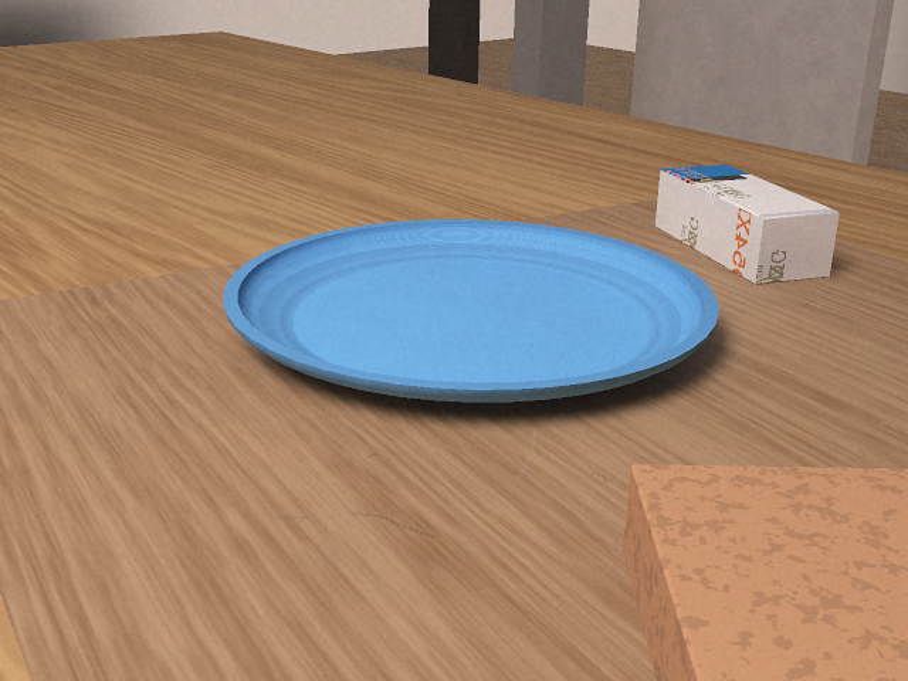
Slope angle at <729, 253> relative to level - 90°
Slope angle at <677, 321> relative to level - 24°
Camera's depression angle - 22°
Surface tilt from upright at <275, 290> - 67°
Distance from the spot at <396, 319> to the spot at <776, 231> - 16.1 centimeters
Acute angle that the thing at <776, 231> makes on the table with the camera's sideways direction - 72°
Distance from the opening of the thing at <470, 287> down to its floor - 1.1 centimeters
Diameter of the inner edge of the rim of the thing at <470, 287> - 16.5 centimeters
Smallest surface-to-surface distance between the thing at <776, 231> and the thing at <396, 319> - 3.9 centimeters
